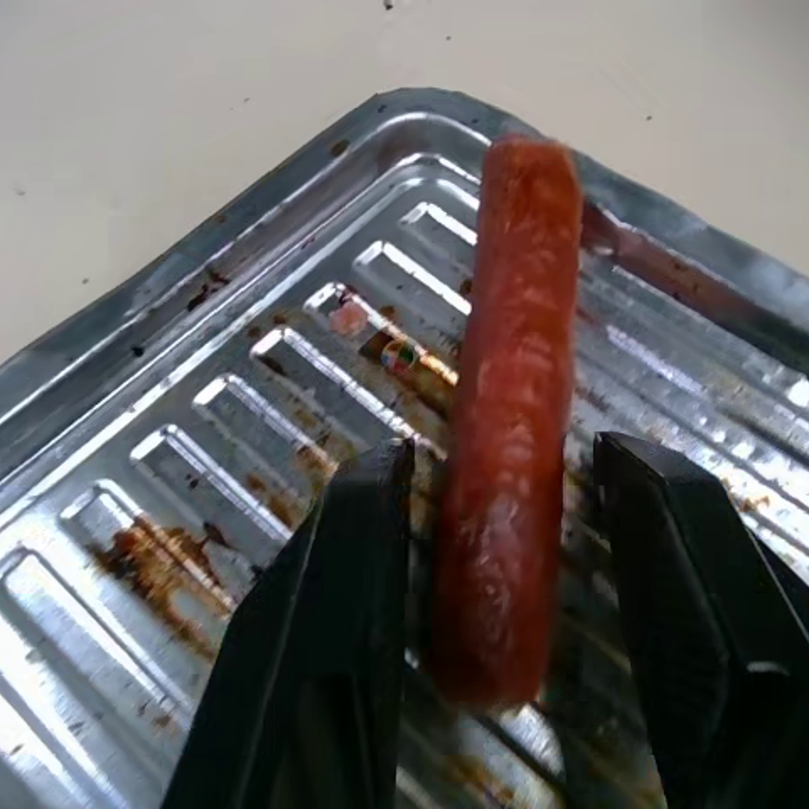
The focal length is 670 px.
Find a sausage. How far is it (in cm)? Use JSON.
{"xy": [511, 489], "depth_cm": 8.7}
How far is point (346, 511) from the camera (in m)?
0.07
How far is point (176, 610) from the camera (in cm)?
9.6
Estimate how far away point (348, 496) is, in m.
0.08
